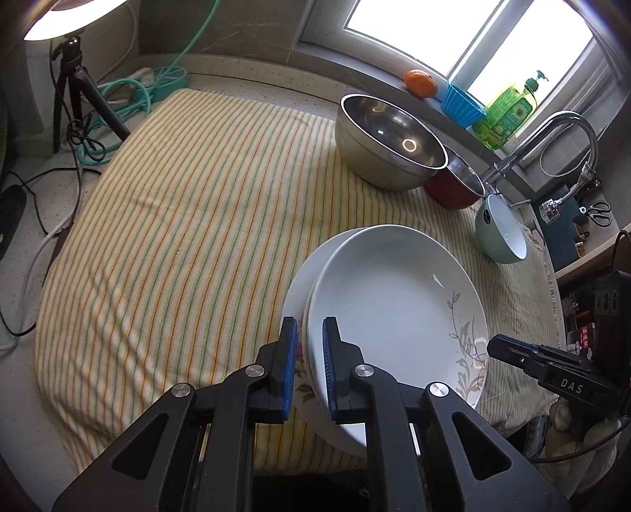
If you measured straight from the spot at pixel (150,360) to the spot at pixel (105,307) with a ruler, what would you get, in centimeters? approx 5.8 centimeters
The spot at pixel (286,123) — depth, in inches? Roughly 11.4 inches from the viewpoint.
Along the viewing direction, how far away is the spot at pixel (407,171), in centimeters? Estimated at 21.4 centimeters.
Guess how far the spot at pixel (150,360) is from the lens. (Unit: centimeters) Estimated at 13.9 centimeters.
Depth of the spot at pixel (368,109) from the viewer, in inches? 10.6 inches, roughly.
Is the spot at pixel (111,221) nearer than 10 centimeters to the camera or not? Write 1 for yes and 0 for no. 0
